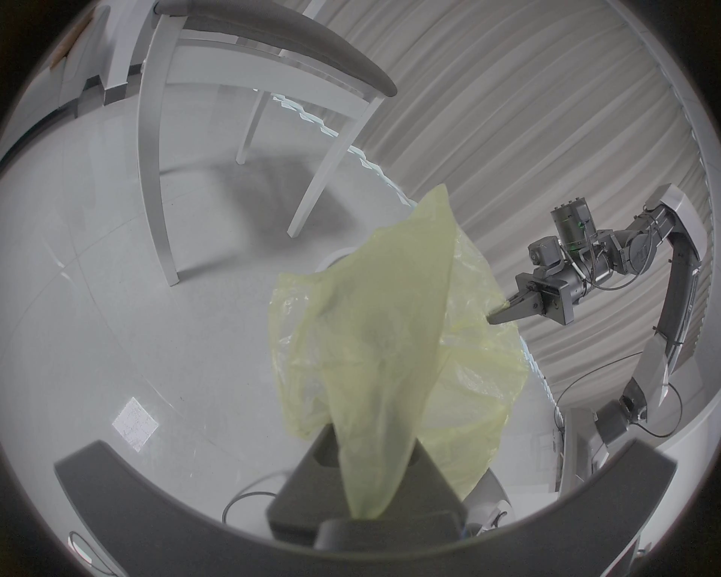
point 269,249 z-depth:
47.0cm.
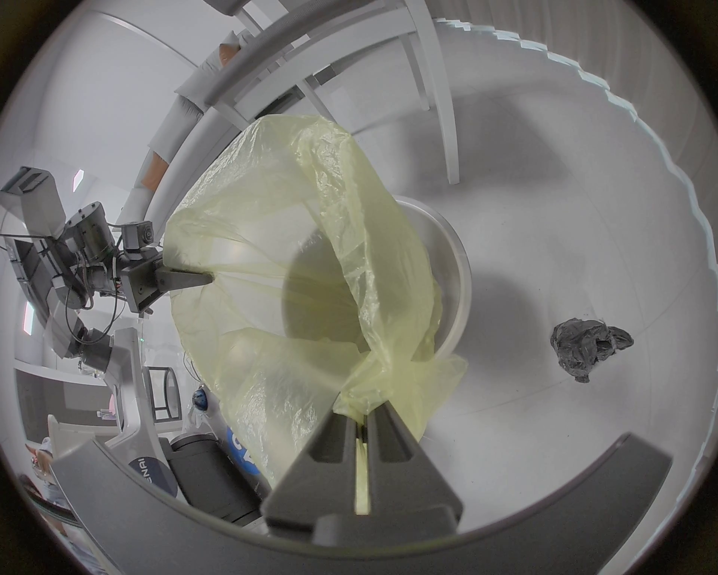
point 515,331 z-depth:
30.2cm.
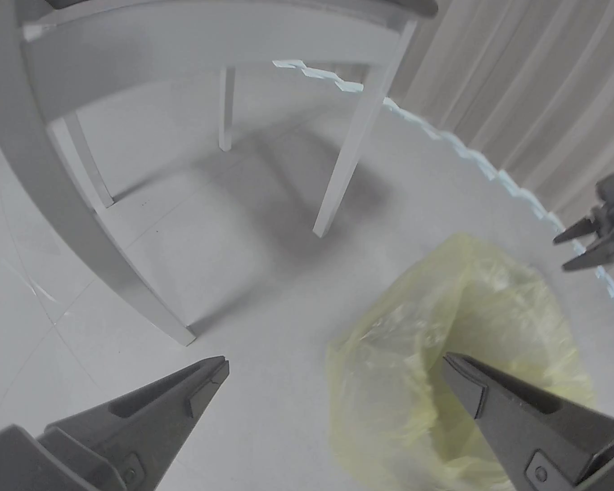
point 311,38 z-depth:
13.3cm.
